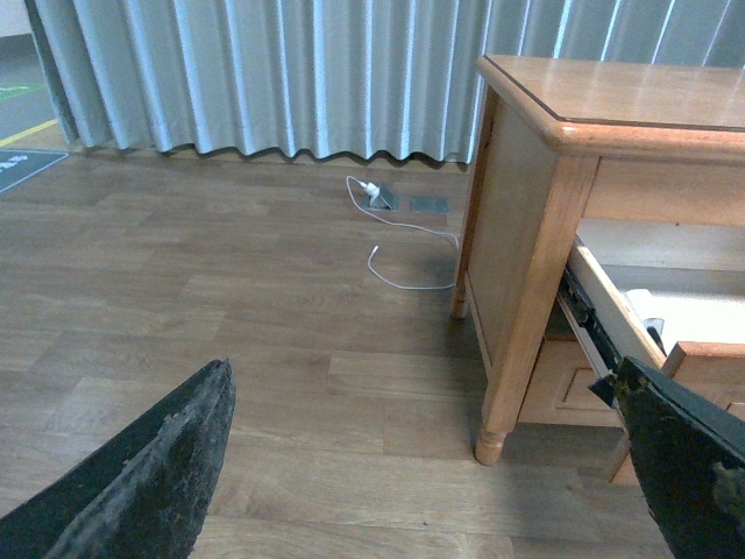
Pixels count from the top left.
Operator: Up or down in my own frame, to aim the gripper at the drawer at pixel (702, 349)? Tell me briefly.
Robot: Shift down.
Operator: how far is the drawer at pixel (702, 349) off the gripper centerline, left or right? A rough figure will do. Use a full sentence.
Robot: Measured left/right from the fingertips, the drawer at pixel (702, 349) sits 202 millimeters to the right.
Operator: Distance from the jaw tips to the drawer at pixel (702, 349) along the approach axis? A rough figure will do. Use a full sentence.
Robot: The gripper's remaining advance to be level with the drawer at pixel (702, 349) is 155 millimeters.
